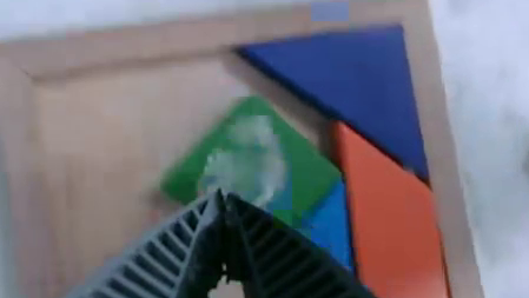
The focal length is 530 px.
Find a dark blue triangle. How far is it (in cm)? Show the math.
Pixel: (349, 74)
Opposite edges: (329, 117), (390, 25)
Apparent size = √((390 − 329)² + (117 − 25)²) = 110 px
Real size ≈ 2.9 cm
Depth = focal length × real size / apparent size = 530 × 2.9 / 110 = 14.0 cm
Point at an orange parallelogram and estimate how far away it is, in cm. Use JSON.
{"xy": [390, 222], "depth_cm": 13.7}
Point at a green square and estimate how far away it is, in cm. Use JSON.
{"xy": [255, 163], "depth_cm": 13.1}
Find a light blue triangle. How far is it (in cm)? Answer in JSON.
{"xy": [325, 227], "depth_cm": 13.4}
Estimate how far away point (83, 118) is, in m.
0.131
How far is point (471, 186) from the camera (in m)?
0.147
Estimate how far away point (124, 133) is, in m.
0.132
